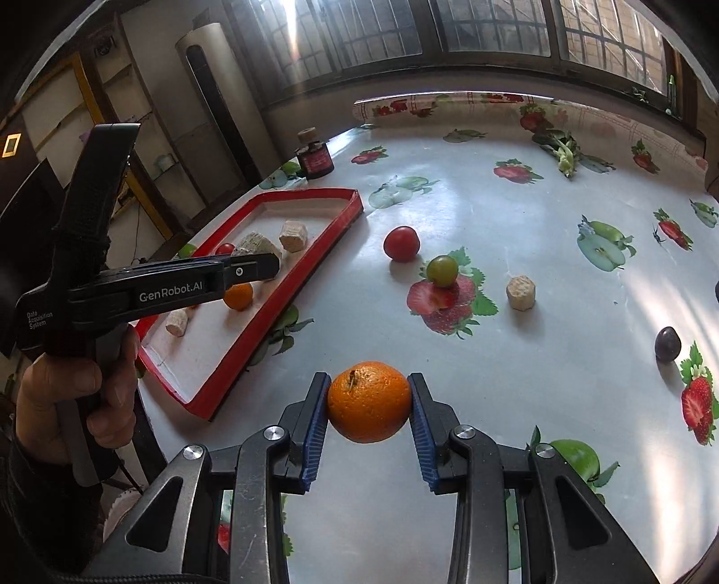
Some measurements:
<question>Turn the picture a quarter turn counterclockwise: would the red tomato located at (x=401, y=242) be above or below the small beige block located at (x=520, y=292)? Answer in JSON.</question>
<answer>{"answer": "below"}</answer>
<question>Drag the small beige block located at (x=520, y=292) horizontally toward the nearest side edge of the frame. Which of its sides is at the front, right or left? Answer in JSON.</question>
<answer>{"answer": "right"}</answer>
